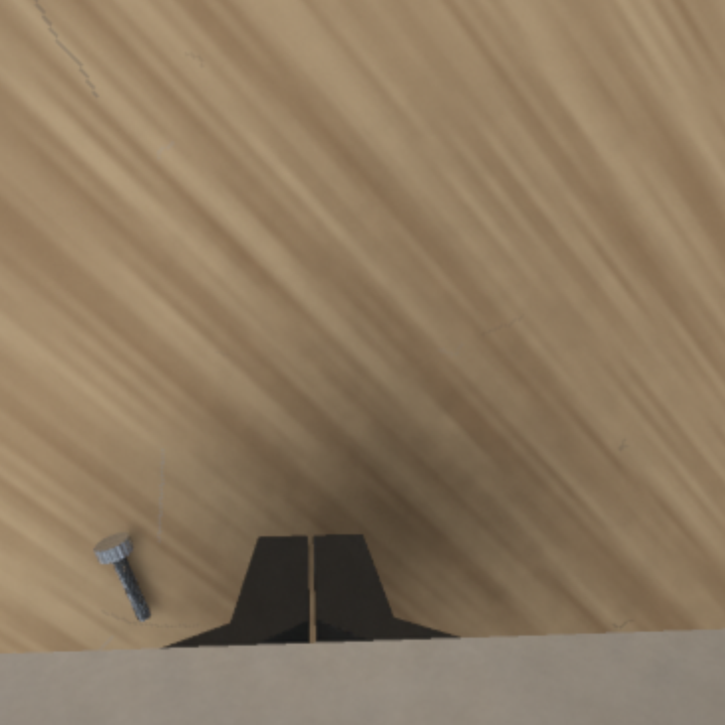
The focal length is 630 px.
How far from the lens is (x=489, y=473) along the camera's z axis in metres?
0.143

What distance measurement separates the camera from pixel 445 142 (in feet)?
0.422

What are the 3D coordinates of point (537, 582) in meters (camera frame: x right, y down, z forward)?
(0.043, 0.055, 0.152)

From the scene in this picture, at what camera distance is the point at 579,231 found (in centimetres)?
13.9

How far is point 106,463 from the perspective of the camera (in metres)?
0.122

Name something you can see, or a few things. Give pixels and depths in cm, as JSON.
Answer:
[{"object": "bolt", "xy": [124, 571], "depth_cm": 12.1}]

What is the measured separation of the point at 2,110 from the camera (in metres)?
0.109

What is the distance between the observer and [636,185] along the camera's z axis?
140 mm

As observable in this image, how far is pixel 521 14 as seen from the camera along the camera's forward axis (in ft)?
0.421

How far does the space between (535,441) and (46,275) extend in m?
0.107

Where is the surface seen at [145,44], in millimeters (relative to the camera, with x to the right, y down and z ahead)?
(-37, -54, 113)

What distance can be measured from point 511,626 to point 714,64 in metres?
0.131

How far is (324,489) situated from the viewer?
0.134m
